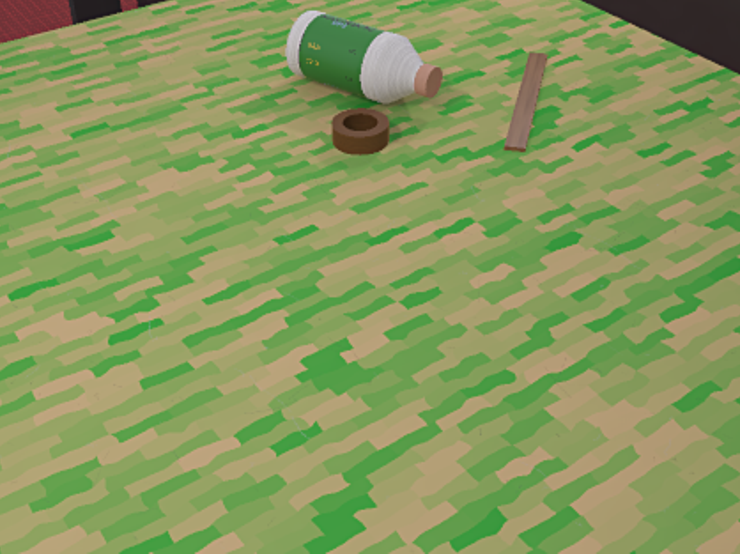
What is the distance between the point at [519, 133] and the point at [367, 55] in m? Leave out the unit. 0.160
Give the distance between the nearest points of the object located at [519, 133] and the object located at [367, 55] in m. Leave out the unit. 0.073
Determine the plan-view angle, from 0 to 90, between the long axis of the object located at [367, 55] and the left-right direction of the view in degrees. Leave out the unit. 35
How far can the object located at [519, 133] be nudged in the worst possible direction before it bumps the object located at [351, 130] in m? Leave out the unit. 0.105
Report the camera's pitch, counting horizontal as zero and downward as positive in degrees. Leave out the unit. 38
